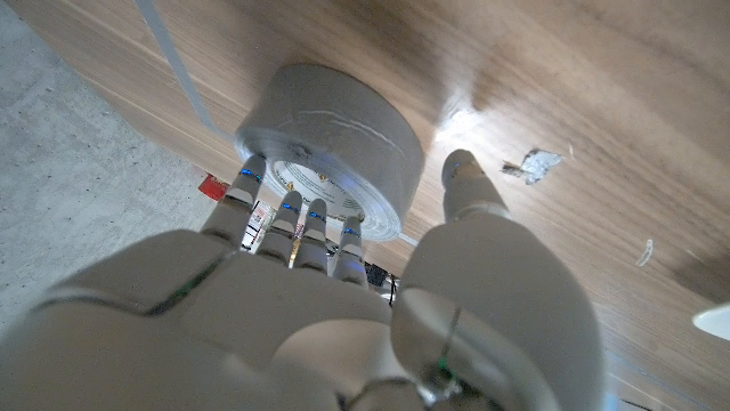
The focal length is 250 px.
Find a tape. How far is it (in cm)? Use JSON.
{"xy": [337, 136], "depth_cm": 14.0}
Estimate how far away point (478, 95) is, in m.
0.125
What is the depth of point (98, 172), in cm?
48.4
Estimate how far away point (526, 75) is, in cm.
10.8
